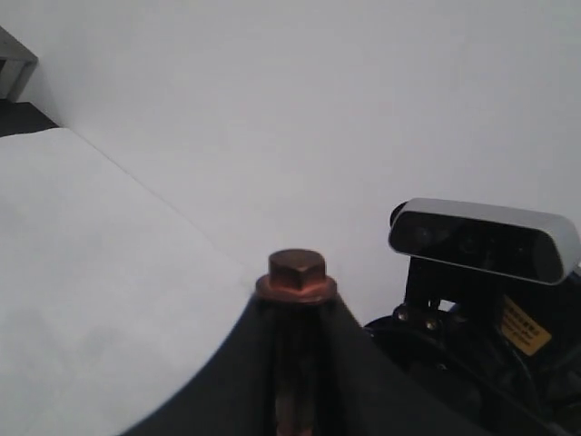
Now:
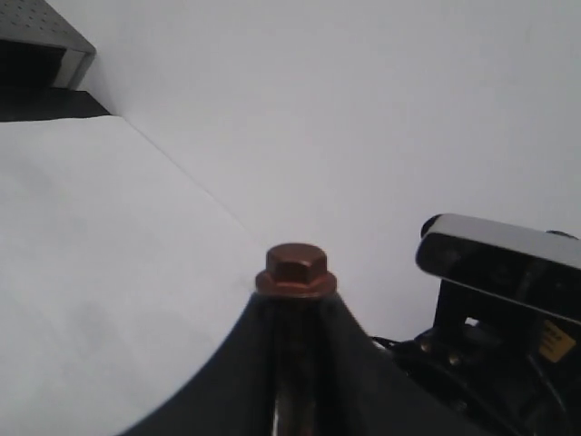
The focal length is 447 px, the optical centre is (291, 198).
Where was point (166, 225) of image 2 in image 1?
[129, 240]
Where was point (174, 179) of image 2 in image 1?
[131, 190]
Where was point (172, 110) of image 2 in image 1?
[125, 120]
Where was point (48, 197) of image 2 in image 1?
[7, 223]
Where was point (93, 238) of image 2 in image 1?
[59, 262]
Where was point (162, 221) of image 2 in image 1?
[125, 236]
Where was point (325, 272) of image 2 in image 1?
on the gripper
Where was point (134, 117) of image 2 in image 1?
[83, 128]
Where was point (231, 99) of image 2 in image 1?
[187, 109]
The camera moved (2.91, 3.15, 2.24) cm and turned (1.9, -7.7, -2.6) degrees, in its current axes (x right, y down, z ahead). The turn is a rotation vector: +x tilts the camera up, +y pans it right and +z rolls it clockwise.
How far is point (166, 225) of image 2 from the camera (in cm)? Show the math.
In image 1: (129, 240)
Lens distortion: small
Without the rotation = (129, 240) rotated by (-1.9, 7.7, 2.6) degrees = (192, 247)
Shift in x = 192 − 166 = 26 px
Pixels from centre = 192 − 291 = -99 px
Depth = (focal length × move right − pixels from centre × move ahead) ÷ shift = (447 × 2.91 − (-99) × 2.24) ÷ 26 = (1300.77 − (-221.76)) ÷ 26 = 1522.53 ÷ 26 = 58.6 cm
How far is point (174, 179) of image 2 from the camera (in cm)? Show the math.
In image 1: (131, 190)
Lens distortion: small
Without the rotation = (131, 190) rotated by (-1.9, 7.7, 2.6) degrees = (196, 199)
Shift in x = 196 − 174 = 22 px
Pixels from centre = 196 − 291 = -95 px
Depth = (focal length × move right − pixels from centre × move ahead) ÷ shift = (447 × 2.91 − (-95) × 2.24) ÷ 22 = (1300.77 − (-212.8)) ÷ 22 = 1513.57 ÷ 22 = 68.8 cm
